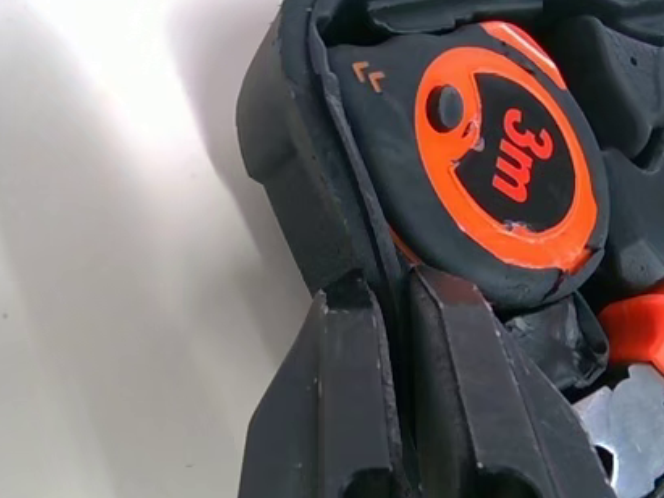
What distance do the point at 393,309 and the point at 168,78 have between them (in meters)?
0.059

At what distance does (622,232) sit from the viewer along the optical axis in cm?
13.1

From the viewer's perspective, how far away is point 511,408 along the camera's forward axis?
0.065 metres

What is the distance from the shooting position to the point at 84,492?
93 mm

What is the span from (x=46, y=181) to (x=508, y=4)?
0.101 metres

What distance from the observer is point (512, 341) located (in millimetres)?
76

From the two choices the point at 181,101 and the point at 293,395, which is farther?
the point at 181,101

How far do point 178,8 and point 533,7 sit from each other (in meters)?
0.078

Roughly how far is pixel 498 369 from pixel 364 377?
0.015 meters

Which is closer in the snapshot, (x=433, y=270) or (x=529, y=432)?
(x=529, y=432)

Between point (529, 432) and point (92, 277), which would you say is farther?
point (92, 277)

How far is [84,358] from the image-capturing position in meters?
0.098

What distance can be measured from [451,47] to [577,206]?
0.126 ft

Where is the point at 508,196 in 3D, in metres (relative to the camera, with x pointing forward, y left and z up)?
(0.113, -0.031, 0.009)

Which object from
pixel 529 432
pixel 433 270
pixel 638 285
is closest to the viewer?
pixel 529 432

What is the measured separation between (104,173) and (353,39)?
5.1 centimetres

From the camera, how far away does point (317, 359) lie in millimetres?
75

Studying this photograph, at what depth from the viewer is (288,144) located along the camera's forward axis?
104 mm

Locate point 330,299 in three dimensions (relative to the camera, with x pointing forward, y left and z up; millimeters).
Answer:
(88, 0, -7)

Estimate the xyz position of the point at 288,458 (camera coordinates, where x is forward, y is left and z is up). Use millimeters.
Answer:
(63, 4, -21)

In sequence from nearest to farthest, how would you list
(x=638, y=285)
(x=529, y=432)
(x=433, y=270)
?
(x=529, y=432), (x=433, y=270), (x=638, y=285)

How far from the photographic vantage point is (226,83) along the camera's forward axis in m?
0.120

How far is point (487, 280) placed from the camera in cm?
10.5
